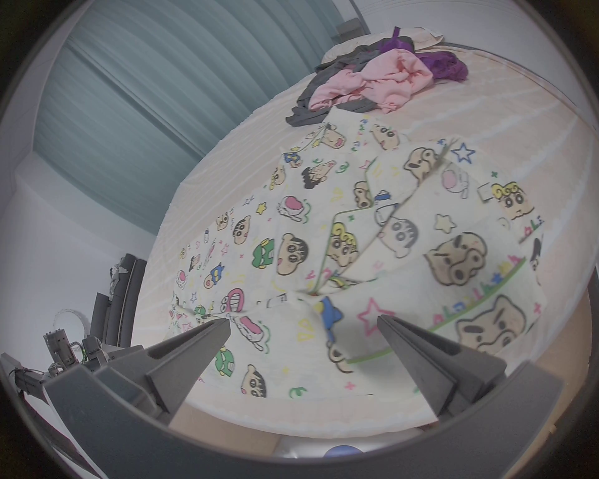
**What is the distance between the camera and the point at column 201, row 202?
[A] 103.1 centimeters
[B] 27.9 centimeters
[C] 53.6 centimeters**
[C]

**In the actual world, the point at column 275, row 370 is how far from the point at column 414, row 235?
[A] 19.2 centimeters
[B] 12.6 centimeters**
[A]

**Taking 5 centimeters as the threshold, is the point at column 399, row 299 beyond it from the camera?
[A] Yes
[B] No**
[A]

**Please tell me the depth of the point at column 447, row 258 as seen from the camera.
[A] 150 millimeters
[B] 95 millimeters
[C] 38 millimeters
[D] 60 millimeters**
[B]

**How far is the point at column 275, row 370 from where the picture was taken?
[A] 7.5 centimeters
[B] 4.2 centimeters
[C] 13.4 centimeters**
[C]

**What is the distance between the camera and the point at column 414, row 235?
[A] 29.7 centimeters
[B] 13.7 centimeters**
[B]

